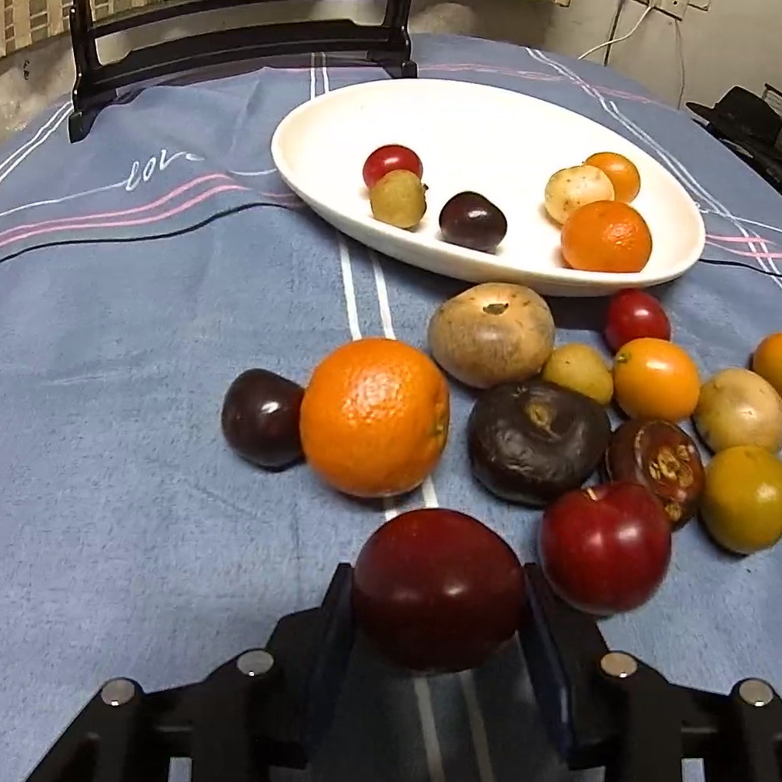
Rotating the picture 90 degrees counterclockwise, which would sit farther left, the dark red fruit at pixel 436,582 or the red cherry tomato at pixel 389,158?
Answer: the red cherry tomato
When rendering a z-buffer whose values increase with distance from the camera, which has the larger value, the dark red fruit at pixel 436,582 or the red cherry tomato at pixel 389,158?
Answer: the red cherry tomato
